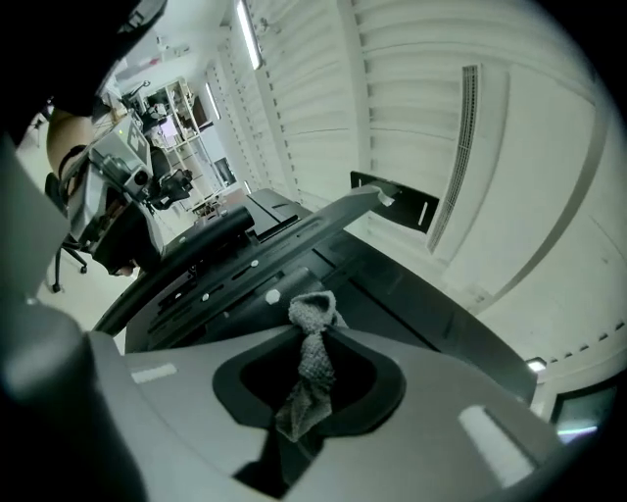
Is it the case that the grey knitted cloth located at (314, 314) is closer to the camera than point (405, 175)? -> Yep.
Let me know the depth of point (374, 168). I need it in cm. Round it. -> It's roughly 142 cm from the lens.
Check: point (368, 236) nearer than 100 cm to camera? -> Nope.
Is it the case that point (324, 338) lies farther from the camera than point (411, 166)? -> Nope.
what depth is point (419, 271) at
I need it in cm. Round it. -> About 167 cm from the camera.
